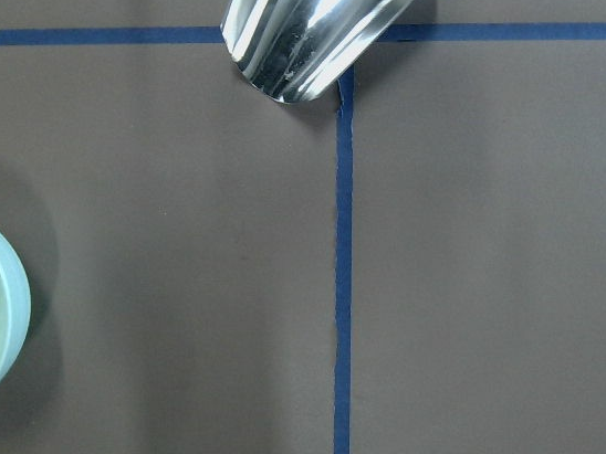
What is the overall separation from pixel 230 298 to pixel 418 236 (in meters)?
0.125

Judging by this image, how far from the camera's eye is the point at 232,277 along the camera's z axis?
326mm

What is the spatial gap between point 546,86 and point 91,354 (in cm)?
33.3

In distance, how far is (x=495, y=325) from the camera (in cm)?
31.8

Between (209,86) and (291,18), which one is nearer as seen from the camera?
(291,18)

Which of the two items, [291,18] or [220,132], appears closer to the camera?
[291,18]

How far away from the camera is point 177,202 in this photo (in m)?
0.326

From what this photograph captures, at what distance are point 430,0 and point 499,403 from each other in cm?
25.4

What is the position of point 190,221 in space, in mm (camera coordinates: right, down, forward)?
(-71, -3, 326)

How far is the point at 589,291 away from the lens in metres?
0.314

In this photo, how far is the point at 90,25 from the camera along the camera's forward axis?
32.4cm

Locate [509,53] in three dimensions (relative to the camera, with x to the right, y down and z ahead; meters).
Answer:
(0.126, -0.106, 0.311)

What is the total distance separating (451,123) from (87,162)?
23.0cm

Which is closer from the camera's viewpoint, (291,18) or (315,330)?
(291,18)

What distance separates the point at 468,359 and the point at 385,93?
175mm

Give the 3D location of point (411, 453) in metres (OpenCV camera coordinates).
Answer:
(0.069, 0.145, 0.324)

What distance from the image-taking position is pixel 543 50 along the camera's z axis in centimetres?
31.0

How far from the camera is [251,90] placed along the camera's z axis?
320mm

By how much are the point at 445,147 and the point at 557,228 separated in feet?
0.281

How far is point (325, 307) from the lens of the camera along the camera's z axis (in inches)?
12.74

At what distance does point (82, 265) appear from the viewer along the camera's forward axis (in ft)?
1.087
